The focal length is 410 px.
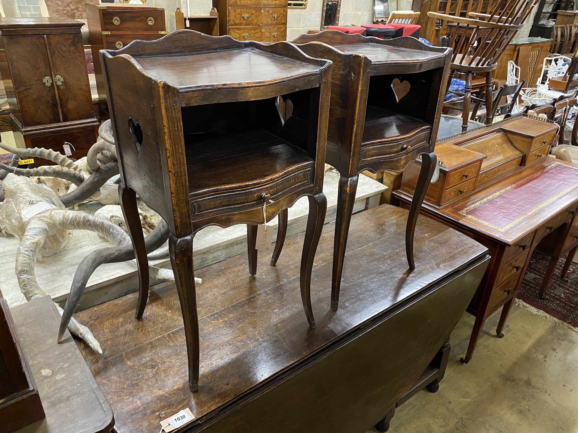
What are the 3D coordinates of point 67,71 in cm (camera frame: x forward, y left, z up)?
(251, 137, 90)

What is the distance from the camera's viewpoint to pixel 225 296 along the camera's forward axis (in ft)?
4.76

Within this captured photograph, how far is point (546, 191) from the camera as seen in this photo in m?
2.33

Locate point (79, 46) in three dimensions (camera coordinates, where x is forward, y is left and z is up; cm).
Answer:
(248, 128, 104)

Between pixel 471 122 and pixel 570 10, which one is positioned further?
pixel 570 10

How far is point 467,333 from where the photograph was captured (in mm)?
2449

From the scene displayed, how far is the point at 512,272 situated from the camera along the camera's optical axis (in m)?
2.08

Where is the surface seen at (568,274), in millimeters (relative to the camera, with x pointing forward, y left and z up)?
(2961, -2042, -421)

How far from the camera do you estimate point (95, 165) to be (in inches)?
65.3

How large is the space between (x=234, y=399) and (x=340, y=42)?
117 cm

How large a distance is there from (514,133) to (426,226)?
3.66 ft

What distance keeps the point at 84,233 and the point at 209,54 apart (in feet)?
3.44

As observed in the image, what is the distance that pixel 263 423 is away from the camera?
116 centimetres

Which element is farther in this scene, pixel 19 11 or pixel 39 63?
pixel 19 11

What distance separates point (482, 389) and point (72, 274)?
78.6 inches

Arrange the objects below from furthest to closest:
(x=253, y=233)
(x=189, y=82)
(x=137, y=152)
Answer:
(x=253, y=233)
(x=137, y=152)
(x=189, y=82)

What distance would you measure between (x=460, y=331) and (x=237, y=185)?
2.09 metres

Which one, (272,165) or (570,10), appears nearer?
(272,165)

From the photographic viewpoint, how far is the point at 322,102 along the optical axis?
99cm

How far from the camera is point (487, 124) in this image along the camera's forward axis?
295 cm

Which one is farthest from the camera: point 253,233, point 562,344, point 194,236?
point 562,344

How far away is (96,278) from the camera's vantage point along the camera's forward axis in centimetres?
145

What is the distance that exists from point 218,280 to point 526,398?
5.54 feet
